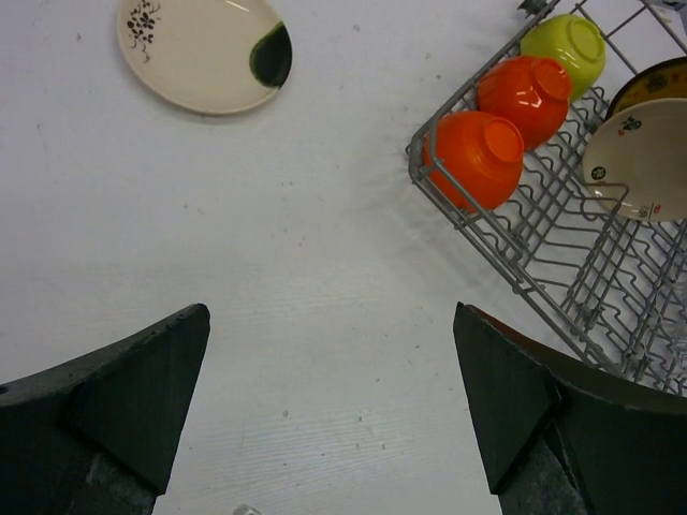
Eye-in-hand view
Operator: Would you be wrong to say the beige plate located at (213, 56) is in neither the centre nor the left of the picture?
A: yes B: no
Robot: A
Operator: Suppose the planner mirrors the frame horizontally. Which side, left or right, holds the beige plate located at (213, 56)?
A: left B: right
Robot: B
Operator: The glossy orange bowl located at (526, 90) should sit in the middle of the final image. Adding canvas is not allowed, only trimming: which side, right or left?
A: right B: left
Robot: B
